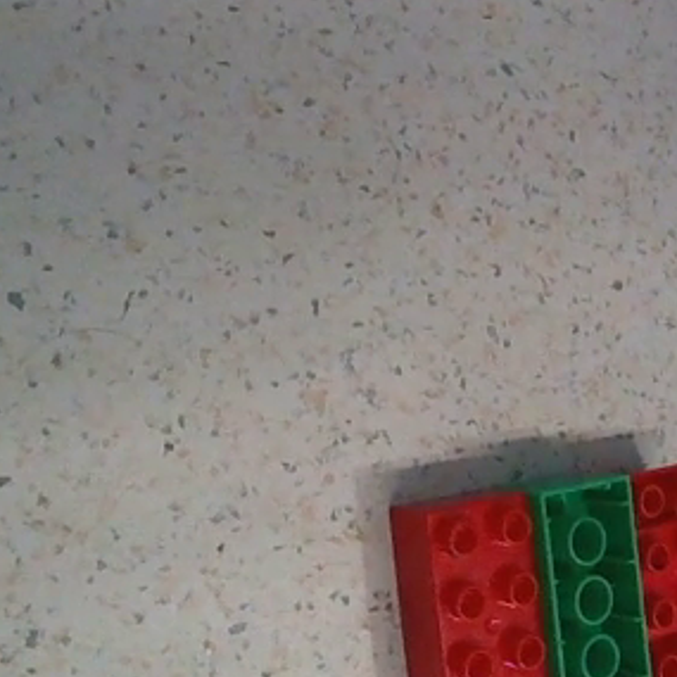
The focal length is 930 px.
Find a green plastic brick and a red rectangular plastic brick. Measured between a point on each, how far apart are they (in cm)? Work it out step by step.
Green plastic brick: at (587, 535), depth: about 25.3 cm
Red rectangular plastic brick: at (464, 557), depth: about 22.9 cm
Gap across the image: about 3.6 cm
Depth gap = 25.3 - 22.9 = 2.4 cm
Total distance = sqrt(gap across the image^2 + depth gap^2) = sqrt(3.6^2 + 2.4^2) = 4.3 cm
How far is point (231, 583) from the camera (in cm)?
22.3
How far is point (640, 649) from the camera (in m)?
0.25
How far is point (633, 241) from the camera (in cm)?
29.3
